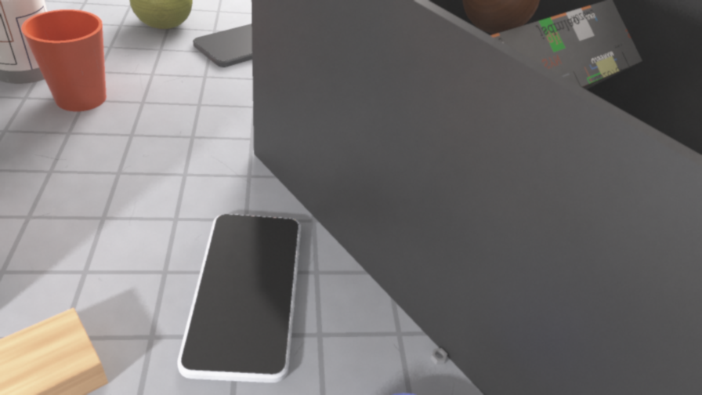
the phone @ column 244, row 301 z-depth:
402 millimeters
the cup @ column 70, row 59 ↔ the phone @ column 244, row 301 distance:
295 millimeters
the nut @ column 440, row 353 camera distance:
394 millimeters
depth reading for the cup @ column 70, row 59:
518 millimeters
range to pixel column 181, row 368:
360 millimeters
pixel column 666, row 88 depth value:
500 millimeters
